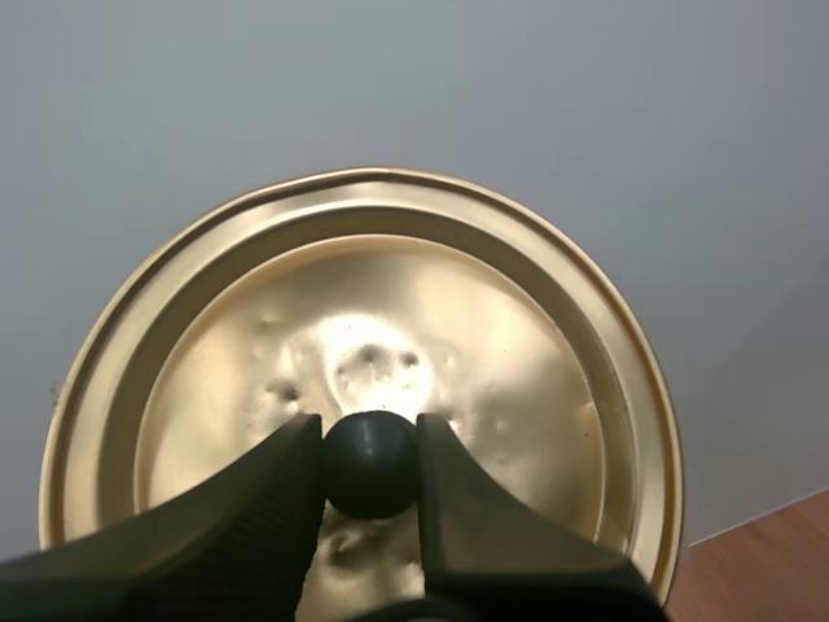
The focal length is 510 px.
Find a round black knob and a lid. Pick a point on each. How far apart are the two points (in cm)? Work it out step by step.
Round black knob: pixel (369, 450), depth: about 11.9 cm
Lid: pixel (338, 294), depth: about 15.1 cm
Difference in the image plane: about 3.9 cm
Depth difference = 15.1 - 11.9 = 3.2 cm
Straight-line distance = sqrt(difference in the image plane^2 + depth difference^2) = sqrt(3.9^2 + 3.2^2) = 5.0 cm
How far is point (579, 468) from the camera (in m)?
0.144
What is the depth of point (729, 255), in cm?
34.0
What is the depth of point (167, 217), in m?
0.267
